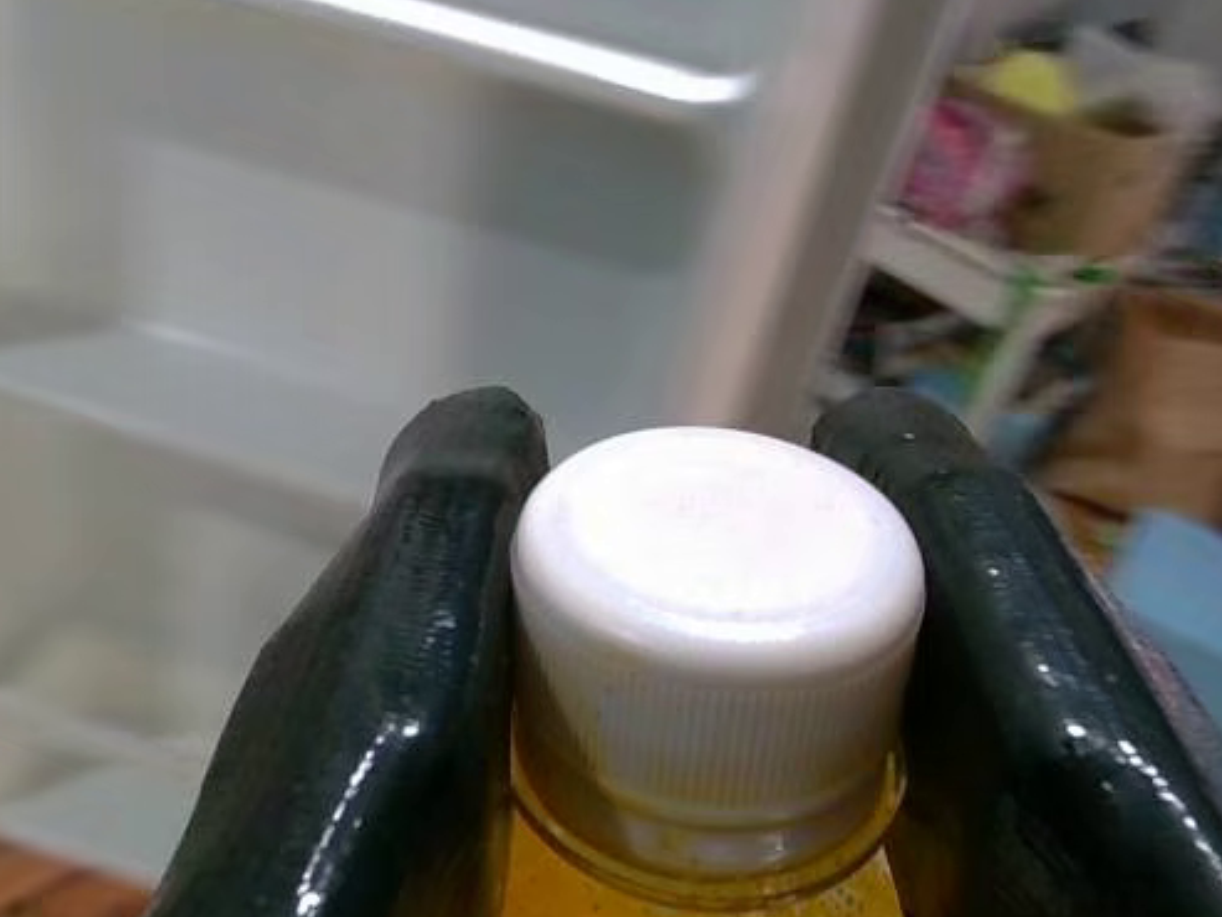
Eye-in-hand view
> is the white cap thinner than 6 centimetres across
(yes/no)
Yes.
